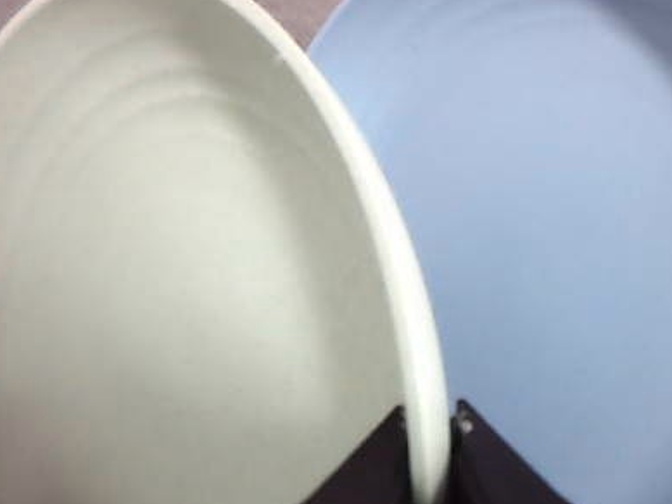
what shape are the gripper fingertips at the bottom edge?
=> angled, tapering to a point
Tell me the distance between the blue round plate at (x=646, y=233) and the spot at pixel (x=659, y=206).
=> Approximately 0.8 centimetres.
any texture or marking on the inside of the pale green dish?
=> It has faint curved ridges running along the inside near the rim.
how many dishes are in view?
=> two
